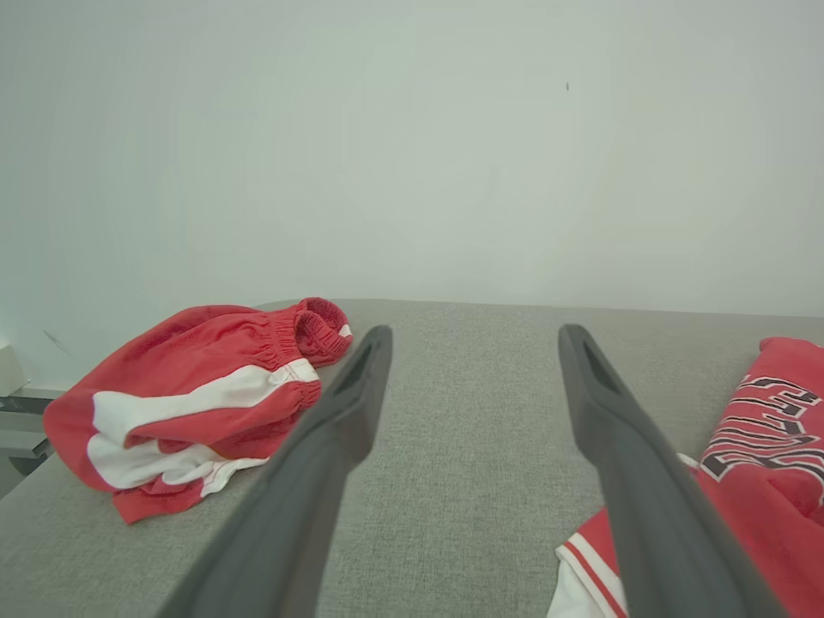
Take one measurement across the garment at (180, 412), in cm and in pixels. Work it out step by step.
Physical span ~ 22.0 cm
Edges: (79, 476), (340, 311)
Apparent span = sqrt((340 - 79)**2 + (476 - 311)**2) = 309 px
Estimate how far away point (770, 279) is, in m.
0.634
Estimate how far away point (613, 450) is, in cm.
7.5
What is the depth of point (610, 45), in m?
0.514
